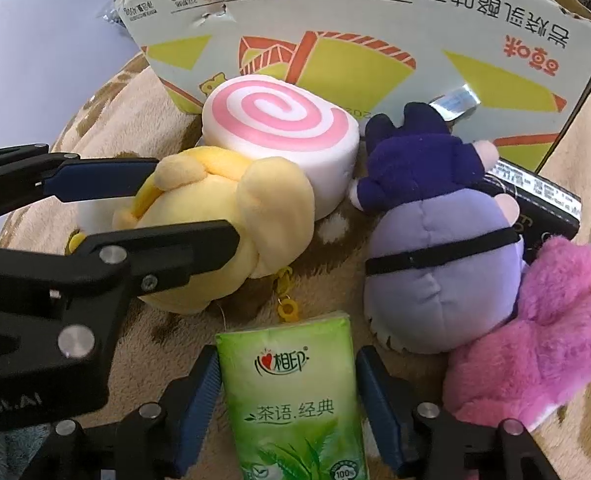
the spot at pixel (373,70) depth value (mm): 120
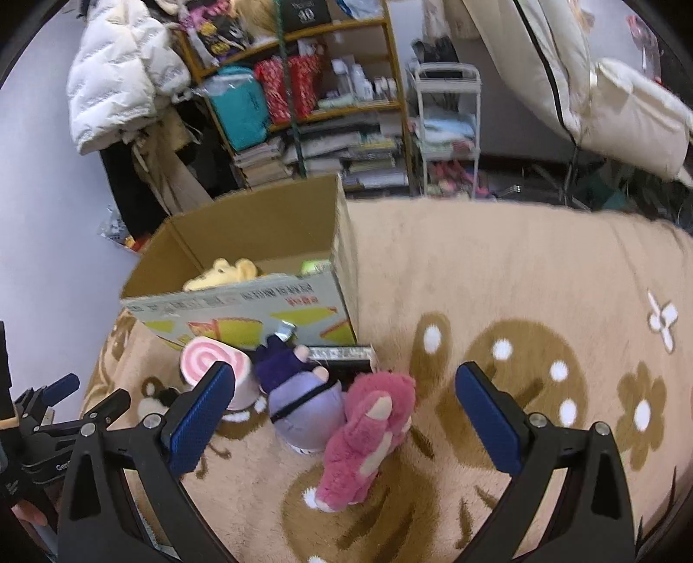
the spot at pixel (545,196) depth value (mm): 817
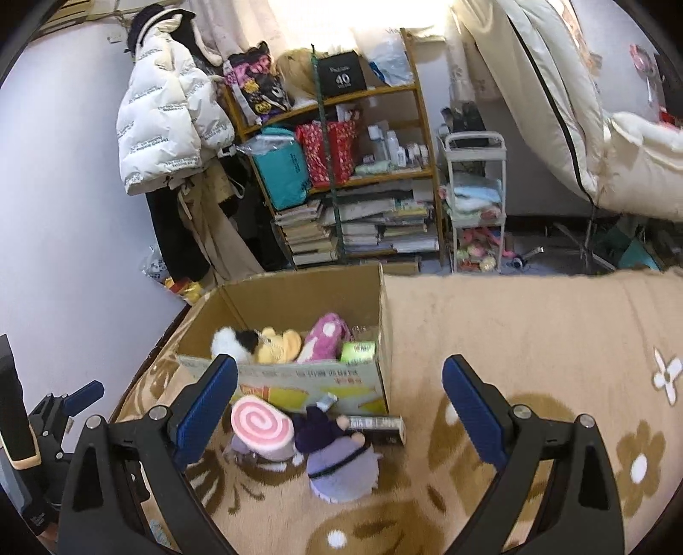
the spot at pixel (138,233) depth value (mm): 960
